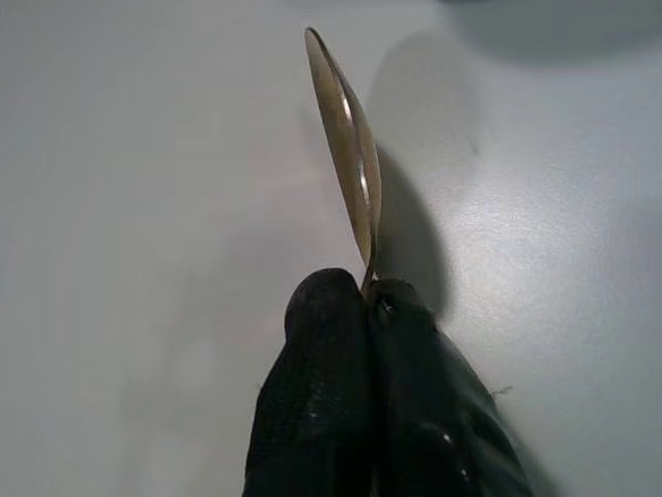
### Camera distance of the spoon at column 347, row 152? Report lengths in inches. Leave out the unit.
4.0

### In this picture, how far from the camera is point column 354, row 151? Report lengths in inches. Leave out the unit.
3.9

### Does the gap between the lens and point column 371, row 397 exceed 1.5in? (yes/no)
yes

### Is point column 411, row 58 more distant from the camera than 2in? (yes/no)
yes

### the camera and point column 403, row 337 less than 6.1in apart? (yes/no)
yes

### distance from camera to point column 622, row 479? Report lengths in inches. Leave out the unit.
3.4

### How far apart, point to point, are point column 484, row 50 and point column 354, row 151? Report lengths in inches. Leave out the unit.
2.7

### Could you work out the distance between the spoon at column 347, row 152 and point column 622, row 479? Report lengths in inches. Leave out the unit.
3.3

